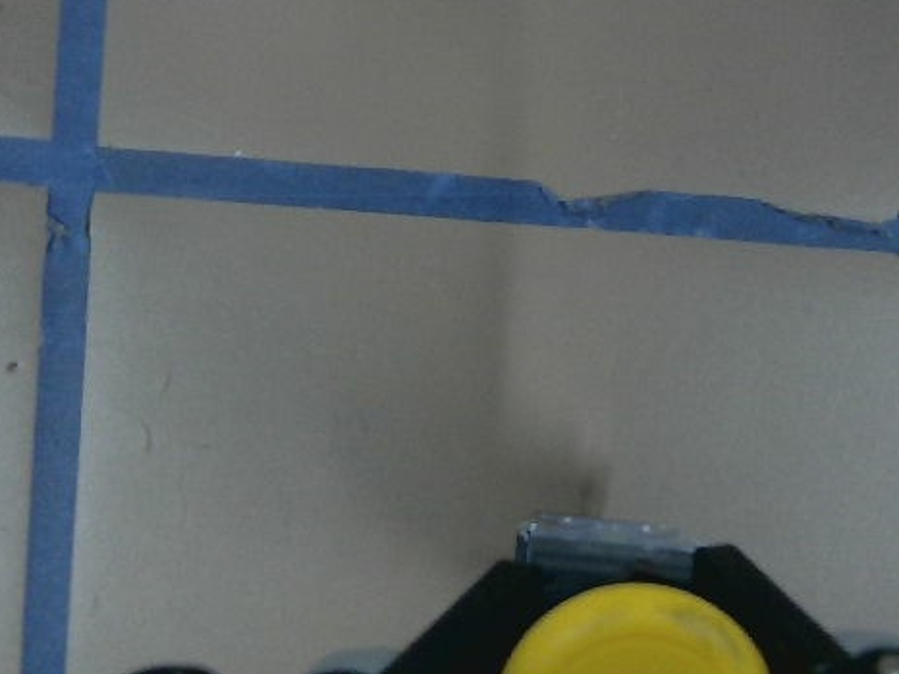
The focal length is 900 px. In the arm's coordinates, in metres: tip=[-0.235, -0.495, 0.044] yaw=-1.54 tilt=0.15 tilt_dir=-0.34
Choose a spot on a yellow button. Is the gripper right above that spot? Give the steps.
Yellow button: at (637, 659)
Where the gripper would land: (612, 591)
Offset right in the picture: about -0.001 m
Offset up in the picture: about 0.004 m
Picture right, in the arm's axes = (cos(yaw), sin(yaw)) = (cos(-1.54), sin(-1.54)) = (0.031, -1.000)
Picture up, in the arm's axes = (-sin(yaw), cos(yaw)) = (1.000, 0.031)
Move = offset right * picture right + offset up * picture up = -0.001 * (0.031, -1.000) + 0.004 * (1.000, 0.031) = (0.004, 0.001) m
Goal = tip + move = (-0.235, -0.495) + (0.004, 0.001) = (-0.231, -0.494) m
Distance to move = sqrt(0.004^2 + 0.001^2) = 0.004 m
Lined up (within 0.02 m)? 0.004 < 0.02, so yes
